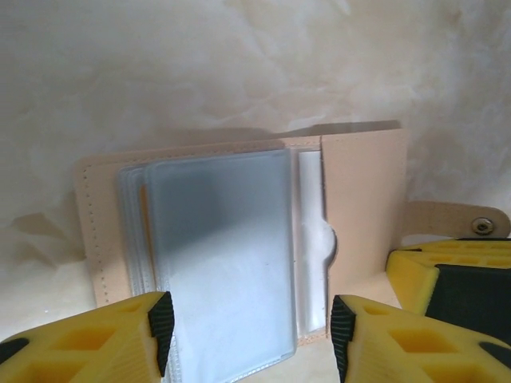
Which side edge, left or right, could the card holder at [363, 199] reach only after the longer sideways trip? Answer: Left.
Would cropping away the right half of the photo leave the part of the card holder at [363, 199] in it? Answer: No.
